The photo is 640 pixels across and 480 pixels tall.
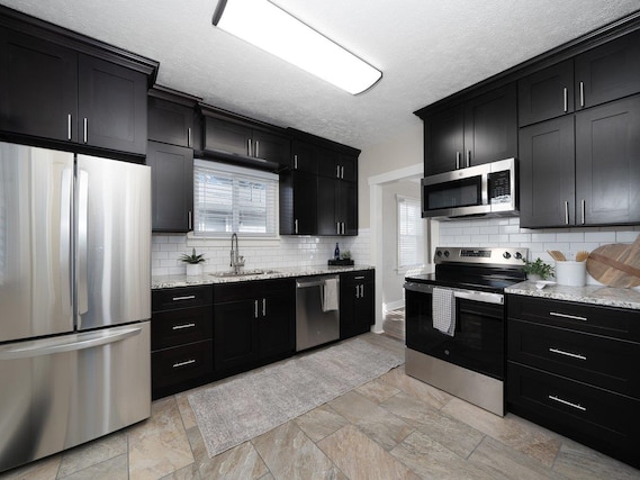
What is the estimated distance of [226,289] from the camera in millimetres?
2524

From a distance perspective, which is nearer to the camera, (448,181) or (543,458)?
(543,458)

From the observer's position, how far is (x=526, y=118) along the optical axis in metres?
2.32

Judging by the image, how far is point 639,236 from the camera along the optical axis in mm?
2073

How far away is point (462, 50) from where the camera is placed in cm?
209

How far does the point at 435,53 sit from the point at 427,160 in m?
1.04

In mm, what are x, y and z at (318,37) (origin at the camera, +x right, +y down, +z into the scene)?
(-17, -1348, 1822)

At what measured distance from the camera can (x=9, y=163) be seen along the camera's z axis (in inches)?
55.6

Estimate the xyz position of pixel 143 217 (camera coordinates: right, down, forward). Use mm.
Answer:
(-1228, -156, 1830)

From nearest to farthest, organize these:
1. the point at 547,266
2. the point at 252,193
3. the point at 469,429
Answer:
1. the point at 469,429
2. the point at 547,266
3. the point at 252,193

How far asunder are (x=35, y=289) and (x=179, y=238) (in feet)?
4.62

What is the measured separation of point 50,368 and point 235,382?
1.37 metres

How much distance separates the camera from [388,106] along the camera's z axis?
2.91 meters

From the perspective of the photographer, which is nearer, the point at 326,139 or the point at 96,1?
the point at 96,1

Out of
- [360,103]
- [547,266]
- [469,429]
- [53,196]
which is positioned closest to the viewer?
[53,196]

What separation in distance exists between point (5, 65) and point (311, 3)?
192 cm

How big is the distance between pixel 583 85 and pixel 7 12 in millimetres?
3822

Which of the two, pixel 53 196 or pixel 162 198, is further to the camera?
pixel 162 198

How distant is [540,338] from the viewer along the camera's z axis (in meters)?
1.93

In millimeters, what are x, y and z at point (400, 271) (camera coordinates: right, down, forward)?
(1586, 626, 5552)

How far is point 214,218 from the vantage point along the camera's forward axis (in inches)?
125

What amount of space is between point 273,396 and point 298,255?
1933mm

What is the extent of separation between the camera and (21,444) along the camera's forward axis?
1459 mm
